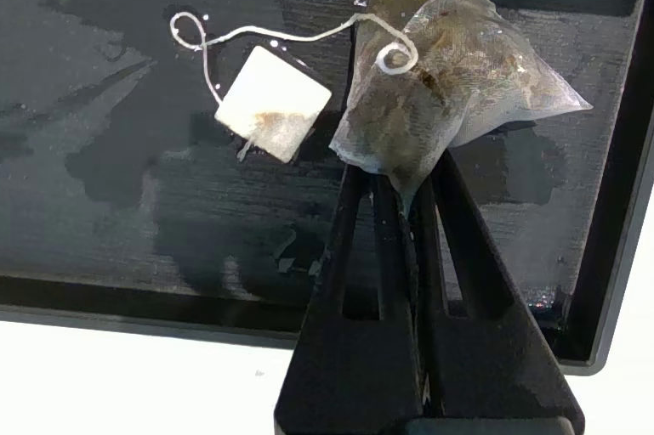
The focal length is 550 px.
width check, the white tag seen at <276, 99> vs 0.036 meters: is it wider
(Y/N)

N

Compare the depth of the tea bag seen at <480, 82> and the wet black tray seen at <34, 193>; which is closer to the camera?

tea bag

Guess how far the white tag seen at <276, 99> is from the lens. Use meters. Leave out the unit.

0.134

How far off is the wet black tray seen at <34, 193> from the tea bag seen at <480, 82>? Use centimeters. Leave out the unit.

11.4

